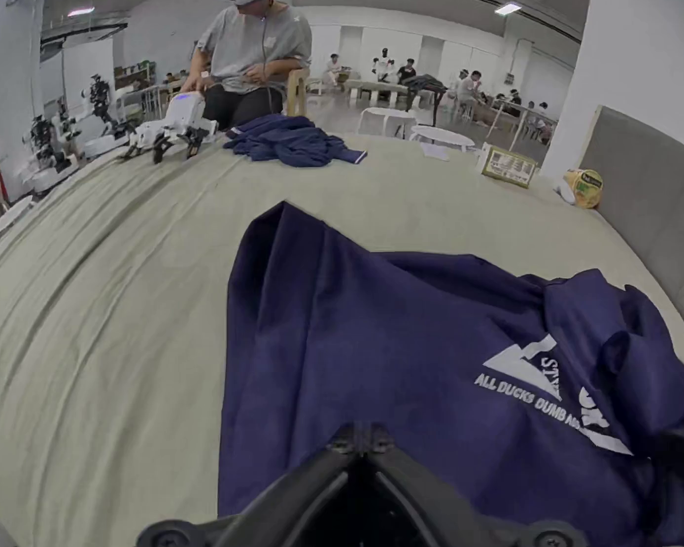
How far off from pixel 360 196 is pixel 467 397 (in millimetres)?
372

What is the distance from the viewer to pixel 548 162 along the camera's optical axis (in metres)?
1.17

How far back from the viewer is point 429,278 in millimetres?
279

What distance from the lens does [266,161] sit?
0.60m

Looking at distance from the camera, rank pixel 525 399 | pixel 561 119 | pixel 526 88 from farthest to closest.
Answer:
pixel 526 88
pixel 561 119
pixel 525 399

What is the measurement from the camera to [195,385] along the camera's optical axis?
0.674 feet

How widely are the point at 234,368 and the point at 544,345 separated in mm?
290

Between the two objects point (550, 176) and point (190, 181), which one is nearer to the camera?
point (190, 181)

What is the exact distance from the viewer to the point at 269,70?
1.04 meters

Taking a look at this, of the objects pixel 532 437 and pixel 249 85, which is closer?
pixel 532 437

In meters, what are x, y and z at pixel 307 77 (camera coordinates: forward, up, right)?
(1.237, 1.023, -0.195)

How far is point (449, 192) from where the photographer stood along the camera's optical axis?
53.8 cm

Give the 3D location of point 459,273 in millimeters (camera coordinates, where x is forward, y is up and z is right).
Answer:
(276, 2, 122)

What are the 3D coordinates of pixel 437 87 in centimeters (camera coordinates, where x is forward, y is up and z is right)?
(238.6, 194.2, 92.1)

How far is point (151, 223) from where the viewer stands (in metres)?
0.40

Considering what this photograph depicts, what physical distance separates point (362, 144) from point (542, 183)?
612 mm

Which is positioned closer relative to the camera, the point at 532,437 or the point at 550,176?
the point at 532,437

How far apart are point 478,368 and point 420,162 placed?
605mm

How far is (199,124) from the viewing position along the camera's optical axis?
0.70m

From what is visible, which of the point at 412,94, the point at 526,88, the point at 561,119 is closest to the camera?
the point at 561,119

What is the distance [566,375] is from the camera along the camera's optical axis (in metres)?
0.20

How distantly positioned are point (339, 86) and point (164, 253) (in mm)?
8167

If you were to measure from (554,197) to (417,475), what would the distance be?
3.003 ft
